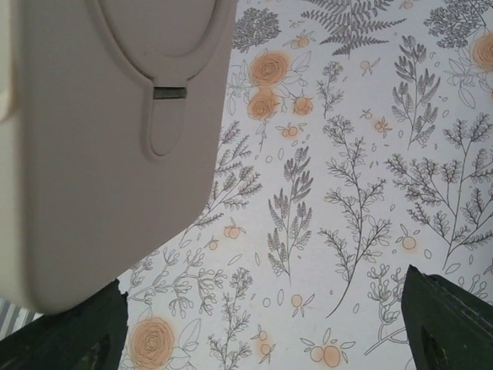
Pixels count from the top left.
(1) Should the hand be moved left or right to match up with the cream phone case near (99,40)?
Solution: left
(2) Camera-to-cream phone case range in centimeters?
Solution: roughly 6.1 centimeters
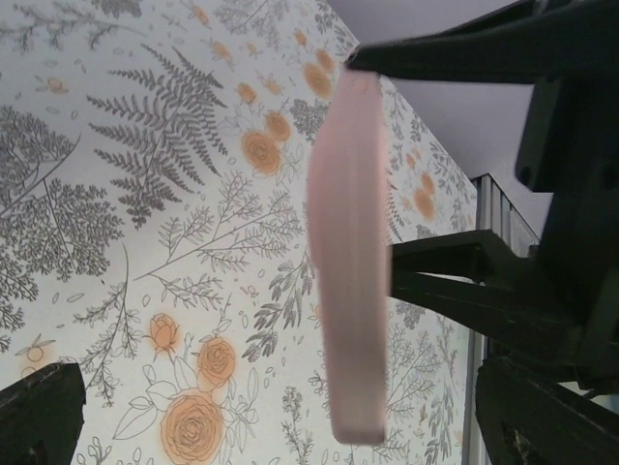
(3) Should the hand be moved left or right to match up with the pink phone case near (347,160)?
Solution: right
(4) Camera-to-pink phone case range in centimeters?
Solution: roughly 7.0 centimeters
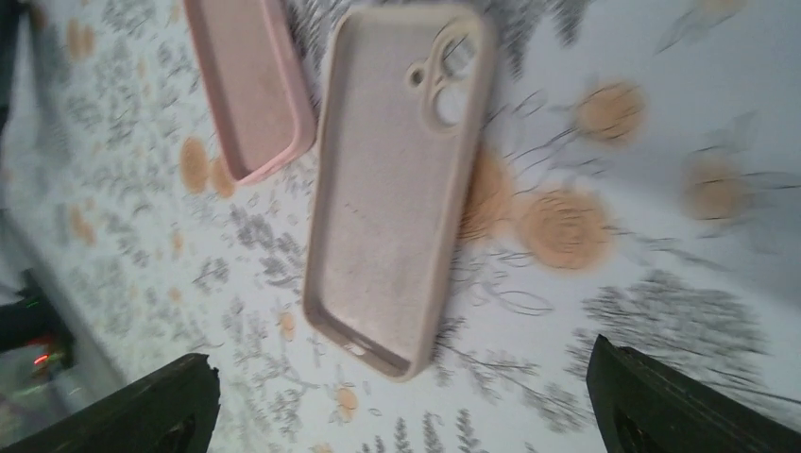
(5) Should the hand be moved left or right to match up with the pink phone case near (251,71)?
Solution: left
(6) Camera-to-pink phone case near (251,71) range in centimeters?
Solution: roughly 23.0 centimeters
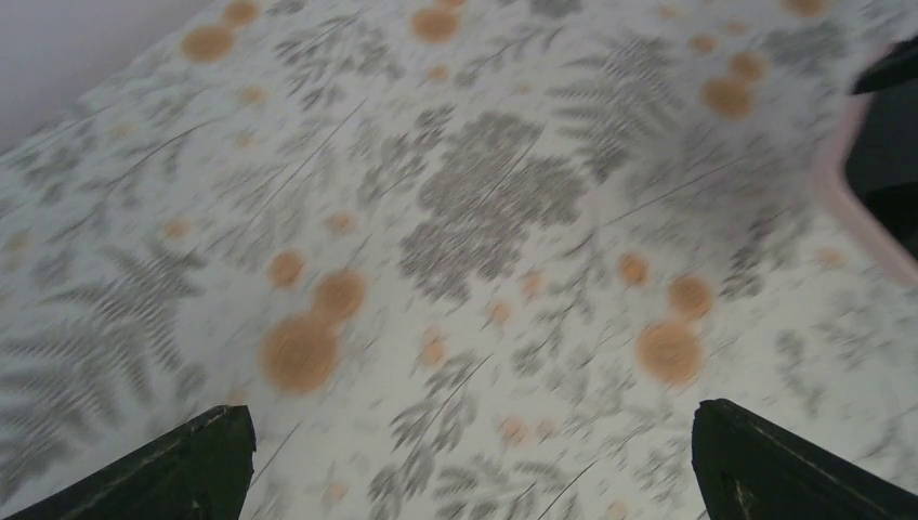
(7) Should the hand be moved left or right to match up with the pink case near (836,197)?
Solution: right
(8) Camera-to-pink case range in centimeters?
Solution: roughly 22.0 centimeters
